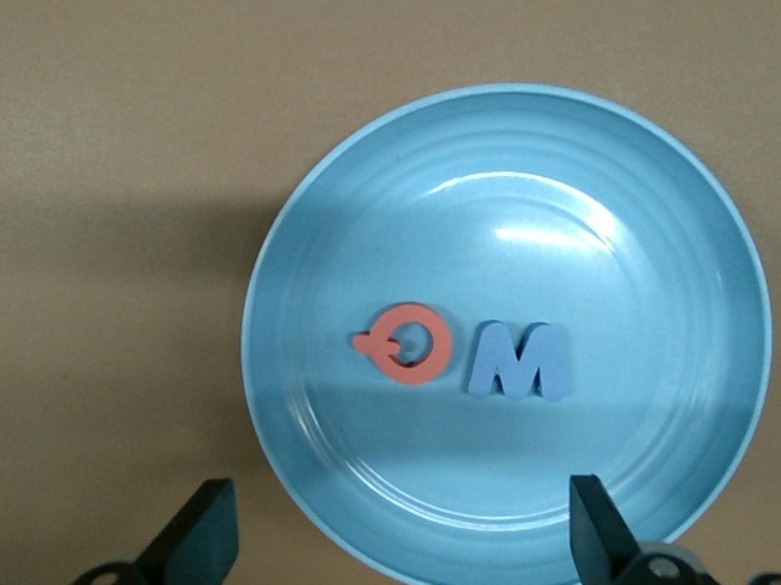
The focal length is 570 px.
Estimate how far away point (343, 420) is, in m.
0.233
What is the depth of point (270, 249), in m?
0.205
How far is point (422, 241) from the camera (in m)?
0.228
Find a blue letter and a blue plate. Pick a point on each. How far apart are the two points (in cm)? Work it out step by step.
Blue letter: pixel (544, 355), depth ≈ 22.7 cm
Blue plate: pixel (517, 208), depth ≈ 22.7 cm
Difference across the image ≈ 5.9 cm
Depth difference = 22.7 − 22.7 = 0.0 cm
Total distance = √(difference across the image² + depth difference²) = √(5.9² + 0.0²) = 5.9 cm
